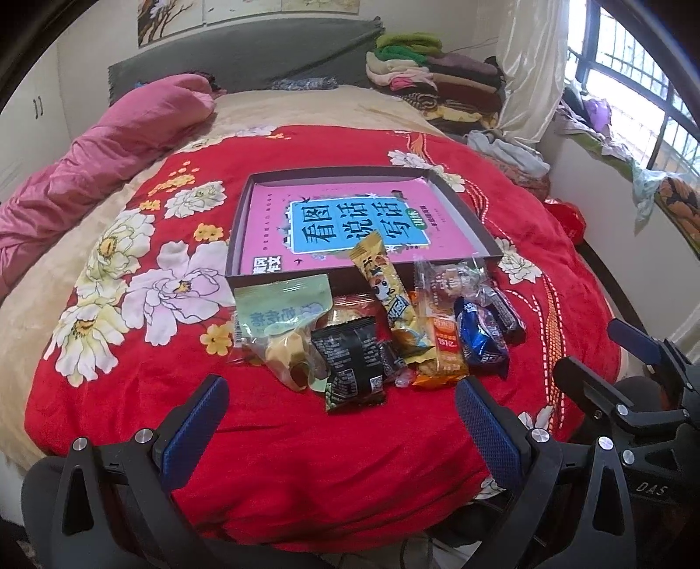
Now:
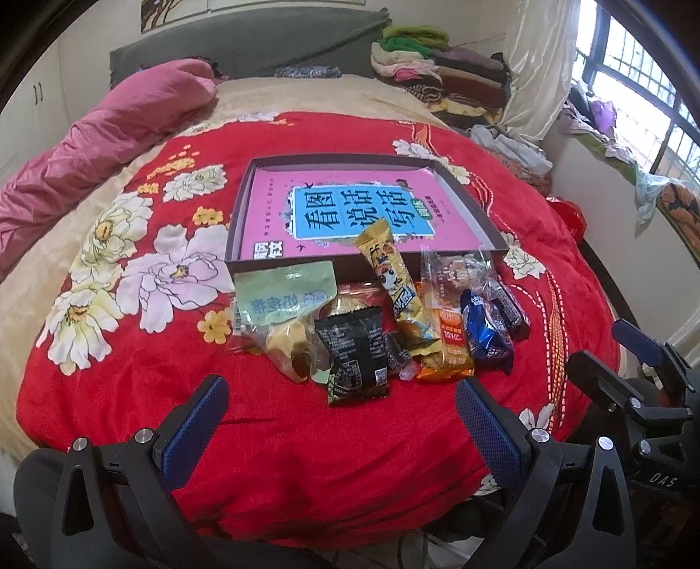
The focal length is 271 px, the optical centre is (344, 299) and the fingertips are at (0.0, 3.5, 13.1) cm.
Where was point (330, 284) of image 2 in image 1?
[325, 296]
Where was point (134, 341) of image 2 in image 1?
[140, 354]
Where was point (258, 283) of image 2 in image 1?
[257, 297]
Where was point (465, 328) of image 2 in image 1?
[459, 334]
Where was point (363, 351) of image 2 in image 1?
[358, 360]
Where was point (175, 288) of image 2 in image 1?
[178, 302]
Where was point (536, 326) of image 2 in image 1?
[532, 330]
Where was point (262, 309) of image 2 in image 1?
[261, 322]
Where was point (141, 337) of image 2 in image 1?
[146, 350]
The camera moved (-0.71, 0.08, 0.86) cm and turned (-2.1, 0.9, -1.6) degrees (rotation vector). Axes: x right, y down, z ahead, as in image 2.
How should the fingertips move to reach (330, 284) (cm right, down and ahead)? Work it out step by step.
In image 1: (325, 296)
Lens distortion: small
Without the rotation = (325, 296) rotated by (2.1, -0.9, 1.6) degrees = (321, 285)
Disparity in x = 321 - 330 = -9 px, too small to triangulate
Estimated depth ≈ 21.4 cm
Right of the camera = (x - centre x) × depth / focal length = (330 - 344) × 21.4 / 271 = -1.1 cm
Down from the camera = (y - centre y) × depth / focal length = (284 - 299) × 21.4 / 271 = -1.2 cm
Offset = (right, down, depth) - fingertips = (-1.1, -1.2, 21.4) - (0.0, 3.5, 13.1) = (-1.1, -4.7, 8.3) cm
Would the fingertips close on that exact spot? no
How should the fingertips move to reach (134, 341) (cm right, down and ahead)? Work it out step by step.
In image 1: (140, 354)
Lens distortion: too large to triangulate
Estimated depth ≈ 19.3 cm
Right of the camera ≈ -19.5 cm
Down from the camera ≈ 3.8 cm
Offset = (right, down, depth) - fingertips = (-19.5, 3.8, 19.3) - (0.0, 3.5, 13.1) = (-19.5, 0.3, 6.2) cm
Would the fingertips close on that exact spot? no
